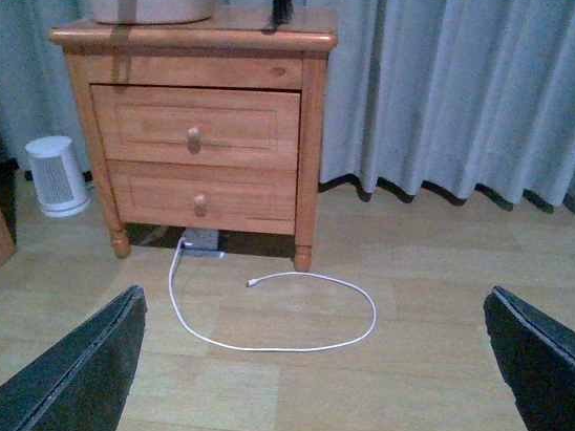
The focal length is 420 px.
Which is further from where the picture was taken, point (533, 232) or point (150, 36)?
point (533, 232)

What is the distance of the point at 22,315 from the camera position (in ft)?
2.76

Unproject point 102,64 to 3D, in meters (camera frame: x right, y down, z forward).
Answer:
(-0.327, -0.267, 0.720)

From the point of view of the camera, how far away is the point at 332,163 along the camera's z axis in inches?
43.99

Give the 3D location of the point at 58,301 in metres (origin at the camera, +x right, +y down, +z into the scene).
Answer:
(-0.489, 0.183, 0.877)

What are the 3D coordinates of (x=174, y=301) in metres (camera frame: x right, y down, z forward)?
(-0.239, 0.182, 0.879)

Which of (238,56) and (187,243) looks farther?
(187,243)

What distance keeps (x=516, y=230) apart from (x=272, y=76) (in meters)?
0.83

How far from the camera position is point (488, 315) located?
0.338ft

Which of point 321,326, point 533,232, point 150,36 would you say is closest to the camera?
point 150,36

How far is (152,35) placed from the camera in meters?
0.67

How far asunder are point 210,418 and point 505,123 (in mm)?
912

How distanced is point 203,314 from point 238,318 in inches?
2.92

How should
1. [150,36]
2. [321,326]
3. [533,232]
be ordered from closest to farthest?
[150,36], [321,326], [533,232]

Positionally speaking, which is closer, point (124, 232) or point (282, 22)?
point (282, 22)

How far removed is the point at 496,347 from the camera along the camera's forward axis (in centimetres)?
9.8

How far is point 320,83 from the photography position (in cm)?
70.0

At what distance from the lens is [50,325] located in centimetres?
82.1

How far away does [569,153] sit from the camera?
0.98 m

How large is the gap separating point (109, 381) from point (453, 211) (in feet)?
4.07

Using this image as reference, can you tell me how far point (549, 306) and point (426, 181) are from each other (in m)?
0.52

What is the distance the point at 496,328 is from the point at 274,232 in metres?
0.79

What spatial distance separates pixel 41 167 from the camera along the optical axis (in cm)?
104.0
